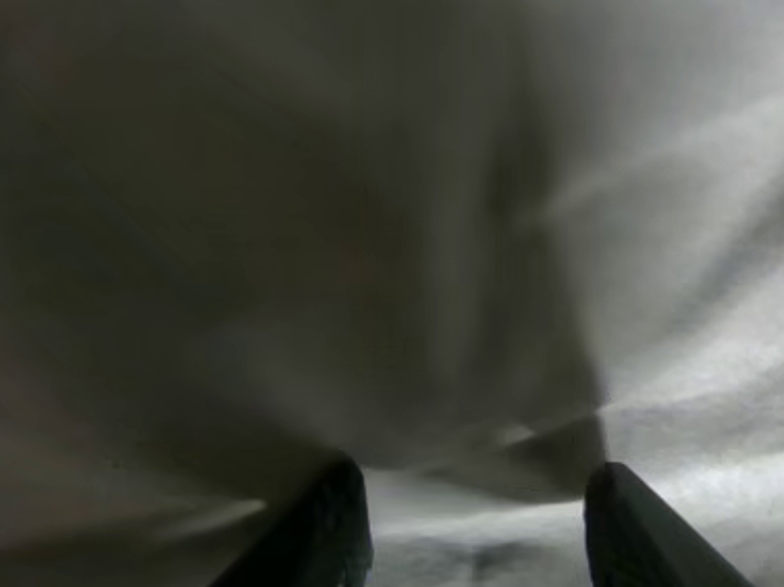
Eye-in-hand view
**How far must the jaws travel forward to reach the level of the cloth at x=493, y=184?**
About 1.9 cm

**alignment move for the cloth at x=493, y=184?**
Right 0.3 cm; up 4.0 cm

